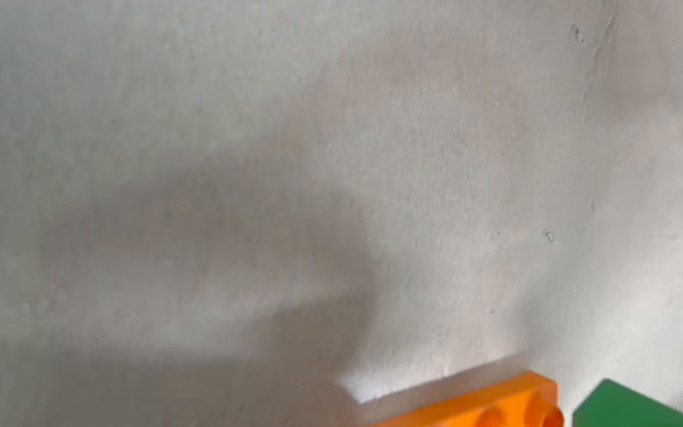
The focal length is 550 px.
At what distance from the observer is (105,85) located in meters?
0.094

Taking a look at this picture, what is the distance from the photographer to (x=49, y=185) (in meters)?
0.093

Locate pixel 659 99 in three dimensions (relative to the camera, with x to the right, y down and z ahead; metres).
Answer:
(0.100, -0.034, 0.154)

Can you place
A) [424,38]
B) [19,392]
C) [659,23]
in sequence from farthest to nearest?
[659,23] > [424,38] > [19,392]

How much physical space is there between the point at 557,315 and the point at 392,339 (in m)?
0.051

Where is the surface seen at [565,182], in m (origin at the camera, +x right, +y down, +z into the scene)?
(0.060, -0.008, 0.137)

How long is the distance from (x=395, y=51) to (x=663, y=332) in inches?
4.94

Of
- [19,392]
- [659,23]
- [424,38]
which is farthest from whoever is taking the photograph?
[659,23]

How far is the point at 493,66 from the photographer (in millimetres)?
125

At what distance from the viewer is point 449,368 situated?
0.125 m

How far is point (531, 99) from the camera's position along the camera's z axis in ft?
0.428

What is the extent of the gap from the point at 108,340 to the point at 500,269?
0.082 metres

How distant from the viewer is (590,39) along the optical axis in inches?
5.46

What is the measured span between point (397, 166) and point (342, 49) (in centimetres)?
2.4

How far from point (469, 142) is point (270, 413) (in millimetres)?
68

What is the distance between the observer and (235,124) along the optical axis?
102 millimetres

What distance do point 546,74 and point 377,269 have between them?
6.5 cm

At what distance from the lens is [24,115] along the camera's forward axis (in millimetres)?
91

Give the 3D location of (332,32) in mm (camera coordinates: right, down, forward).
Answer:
(-1, -32, 108)

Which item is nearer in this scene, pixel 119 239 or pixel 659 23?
pixel 119 239

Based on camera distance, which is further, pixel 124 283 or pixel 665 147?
pixel 665 147

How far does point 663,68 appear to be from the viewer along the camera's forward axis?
6.05 inches

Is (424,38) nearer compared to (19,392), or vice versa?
(19,392)
